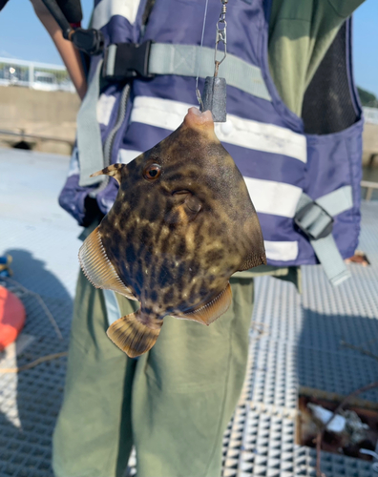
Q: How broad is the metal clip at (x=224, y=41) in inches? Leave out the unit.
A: 0.4
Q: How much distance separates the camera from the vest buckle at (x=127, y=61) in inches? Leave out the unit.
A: 32.6
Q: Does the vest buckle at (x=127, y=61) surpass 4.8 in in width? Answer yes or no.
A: no
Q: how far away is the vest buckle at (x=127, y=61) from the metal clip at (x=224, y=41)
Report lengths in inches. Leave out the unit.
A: 12.2
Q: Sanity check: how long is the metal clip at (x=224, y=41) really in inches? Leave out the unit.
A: 2.2
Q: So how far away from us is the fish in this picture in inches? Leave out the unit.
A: 21.5
